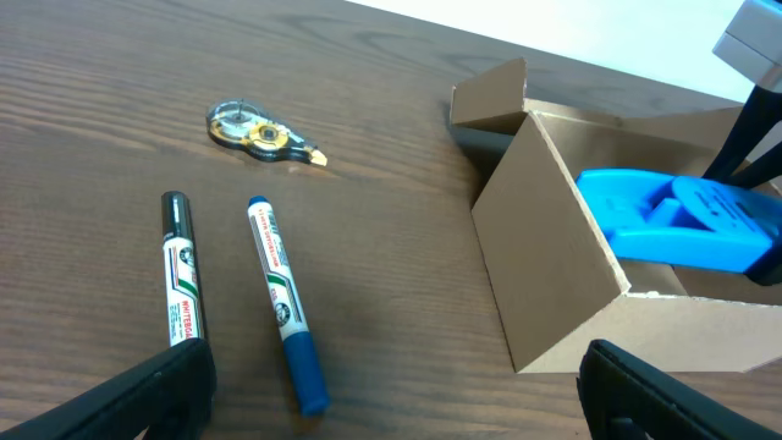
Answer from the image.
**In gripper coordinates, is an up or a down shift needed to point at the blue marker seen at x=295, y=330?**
down

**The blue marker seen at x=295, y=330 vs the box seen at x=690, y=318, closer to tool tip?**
the blue marker

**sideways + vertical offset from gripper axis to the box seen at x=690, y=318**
149 mm to the right / 58 mm down

